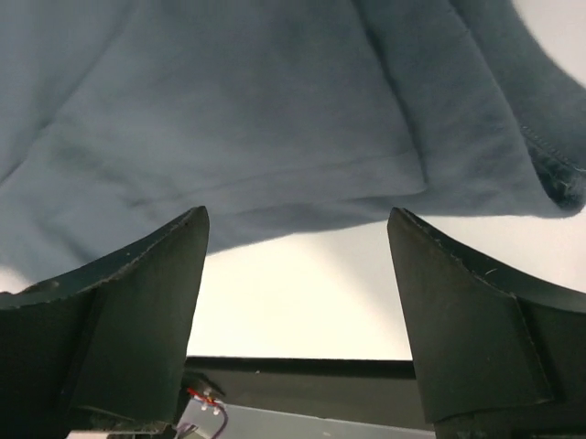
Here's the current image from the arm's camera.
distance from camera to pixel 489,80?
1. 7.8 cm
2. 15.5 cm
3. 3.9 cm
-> 2
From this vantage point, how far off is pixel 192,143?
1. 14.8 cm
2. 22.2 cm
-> 2
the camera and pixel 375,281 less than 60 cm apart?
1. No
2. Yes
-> 2
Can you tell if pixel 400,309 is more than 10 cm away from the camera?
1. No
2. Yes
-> 2
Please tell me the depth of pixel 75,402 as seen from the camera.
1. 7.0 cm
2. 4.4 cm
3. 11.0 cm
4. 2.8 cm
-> 1
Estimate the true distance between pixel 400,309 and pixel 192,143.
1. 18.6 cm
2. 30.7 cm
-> 1
